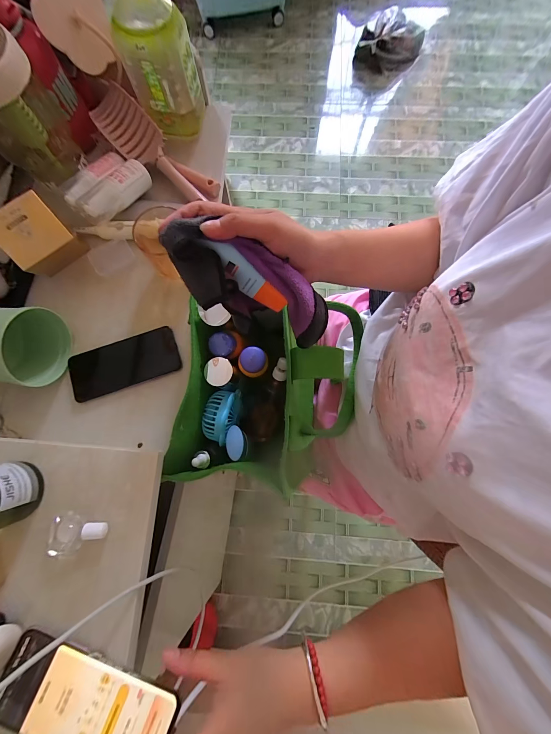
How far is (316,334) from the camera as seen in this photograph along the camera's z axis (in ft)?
0.993

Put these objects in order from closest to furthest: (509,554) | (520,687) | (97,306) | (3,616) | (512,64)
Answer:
(509,554) → (520,687) → (3,616) → (97,306) → (512,64)

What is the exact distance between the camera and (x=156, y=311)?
438 mm

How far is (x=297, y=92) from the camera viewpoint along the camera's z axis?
4.344 feet

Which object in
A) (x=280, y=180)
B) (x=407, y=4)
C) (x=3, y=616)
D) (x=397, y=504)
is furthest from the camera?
(x=407, y=4)

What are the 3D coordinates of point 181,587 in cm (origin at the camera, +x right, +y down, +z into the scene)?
(-29.0, 67.3, 87.1)

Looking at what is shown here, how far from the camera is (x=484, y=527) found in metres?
0.189

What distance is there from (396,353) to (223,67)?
1.966 metres

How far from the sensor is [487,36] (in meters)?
1.416

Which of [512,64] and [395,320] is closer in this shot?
[395,320]

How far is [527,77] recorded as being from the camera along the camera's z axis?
1352 millimetres

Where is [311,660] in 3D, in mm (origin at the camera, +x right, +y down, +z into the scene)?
(34, 272, 270)

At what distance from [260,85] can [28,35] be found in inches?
54.14

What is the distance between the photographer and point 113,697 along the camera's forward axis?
0.253 m

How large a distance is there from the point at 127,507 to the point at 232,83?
1863 mm

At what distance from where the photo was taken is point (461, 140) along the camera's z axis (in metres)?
1.285

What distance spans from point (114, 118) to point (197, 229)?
1.349 feet

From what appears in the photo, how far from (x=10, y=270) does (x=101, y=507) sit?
1.321 feet

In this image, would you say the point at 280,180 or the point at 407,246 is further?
the point at 280,180

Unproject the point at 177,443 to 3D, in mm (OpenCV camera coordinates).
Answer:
(-122, 93, 346)

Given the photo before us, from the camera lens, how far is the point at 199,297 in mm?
257

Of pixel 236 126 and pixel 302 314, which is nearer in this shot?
pixel 302 314

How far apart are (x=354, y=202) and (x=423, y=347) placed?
47.54 inches
